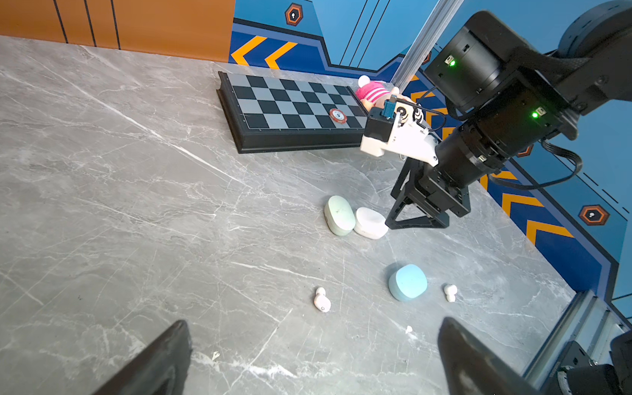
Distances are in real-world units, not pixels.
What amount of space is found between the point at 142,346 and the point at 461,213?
1.141 ft

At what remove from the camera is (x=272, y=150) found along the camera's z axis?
0.444 meters

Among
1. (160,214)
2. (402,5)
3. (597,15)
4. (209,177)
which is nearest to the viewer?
(597,15)

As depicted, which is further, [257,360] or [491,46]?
[257,360]

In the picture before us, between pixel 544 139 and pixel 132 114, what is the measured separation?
521 millimetres

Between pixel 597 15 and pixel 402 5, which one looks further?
pixel 402 5

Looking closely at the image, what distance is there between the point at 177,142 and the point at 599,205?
850 millimetres

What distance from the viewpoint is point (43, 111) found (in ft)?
1.078

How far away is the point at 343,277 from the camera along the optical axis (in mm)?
362

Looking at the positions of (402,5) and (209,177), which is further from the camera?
(402,5)

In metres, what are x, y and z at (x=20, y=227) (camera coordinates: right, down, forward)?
(-0.295, 0.028, 0.254)

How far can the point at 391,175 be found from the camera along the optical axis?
546 mm

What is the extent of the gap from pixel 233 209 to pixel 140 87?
0.263 m

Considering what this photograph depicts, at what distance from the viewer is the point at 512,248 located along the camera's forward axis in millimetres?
564

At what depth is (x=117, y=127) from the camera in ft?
1.173

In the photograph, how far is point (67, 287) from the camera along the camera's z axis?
0.796 feet

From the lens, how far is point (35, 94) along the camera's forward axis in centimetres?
33.7

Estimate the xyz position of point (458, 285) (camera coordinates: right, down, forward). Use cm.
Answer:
(24.3, 14.0, 43.9)

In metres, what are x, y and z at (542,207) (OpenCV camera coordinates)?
(0.564, 0.023, 0.637)

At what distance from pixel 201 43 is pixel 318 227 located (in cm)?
44.5

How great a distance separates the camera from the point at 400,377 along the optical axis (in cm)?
31.6

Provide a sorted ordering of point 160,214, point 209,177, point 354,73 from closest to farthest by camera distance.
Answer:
point 160,214, point 209,177, point 354,73

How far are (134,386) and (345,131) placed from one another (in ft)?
1.597
